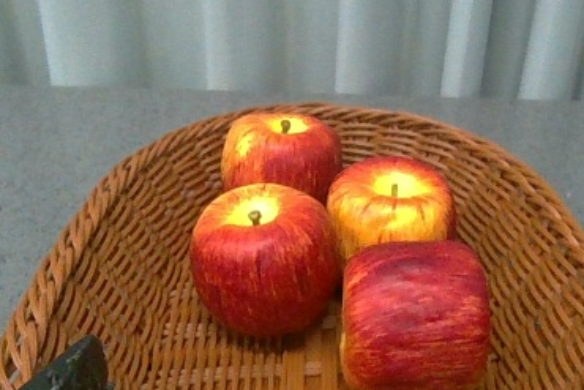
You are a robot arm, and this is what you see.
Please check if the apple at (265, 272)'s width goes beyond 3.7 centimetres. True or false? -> True.
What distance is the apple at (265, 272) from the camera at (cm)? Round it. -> 27 centimetres.
